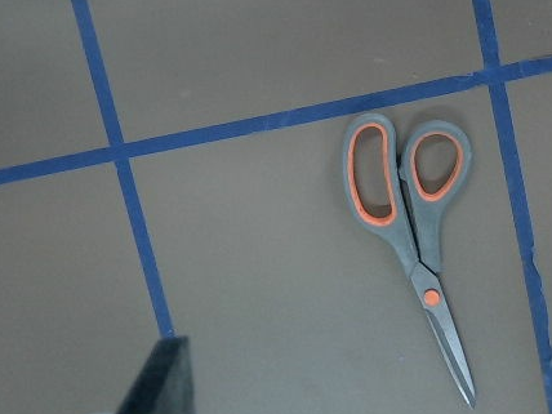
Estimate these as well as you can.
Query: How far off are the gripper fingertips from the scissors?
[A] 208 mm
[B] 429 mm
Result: [A]
